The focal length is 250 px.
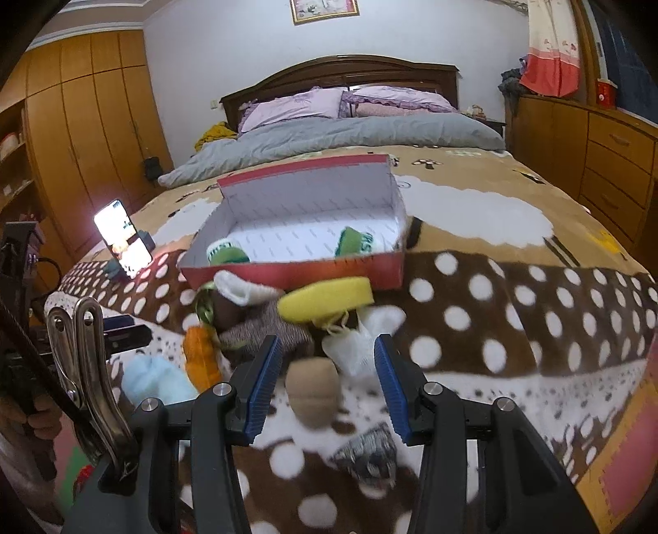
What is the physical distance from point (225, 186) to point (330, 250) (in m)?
0.213

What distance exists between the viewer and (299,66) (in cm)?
158.6

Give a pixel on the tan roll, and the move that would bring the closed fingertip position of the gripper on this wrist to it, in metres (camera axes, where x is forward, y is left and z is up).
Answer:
(312, 388), offset (0.037, 0.013, -0.043)

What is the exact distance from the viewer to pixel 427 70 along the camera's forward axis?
143.7cm

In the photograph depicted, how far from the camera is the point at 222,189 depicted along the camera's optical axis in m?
0.377

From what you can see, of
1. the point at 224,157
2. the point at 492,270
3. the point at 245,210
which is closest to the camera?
the point at 492,270

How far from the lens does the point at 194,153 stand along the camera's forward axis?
224.9 centimetres

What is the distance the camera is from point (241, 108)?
1.841m

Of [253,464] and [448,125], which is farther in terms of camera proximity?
[448,125]

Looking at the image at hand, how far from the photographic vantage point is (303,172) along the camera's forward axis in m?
0.343

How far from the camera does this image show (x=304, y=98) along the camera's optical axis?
1341 millimetres

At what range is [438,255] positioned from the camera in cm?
27.6

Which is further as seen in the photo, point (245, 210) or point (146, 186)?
point (146, 186)

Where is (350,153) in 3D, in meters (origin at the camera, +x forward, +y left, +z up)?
(0.813, -0.071, 0.431)

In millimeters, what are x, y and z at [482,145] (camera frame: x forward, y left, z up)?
(767, -600, 517)

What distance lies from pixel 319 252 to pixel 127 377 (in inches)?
10.67

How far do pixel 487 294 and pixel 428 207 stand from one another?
218mm

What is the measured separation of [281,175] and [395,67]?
2.004 metres
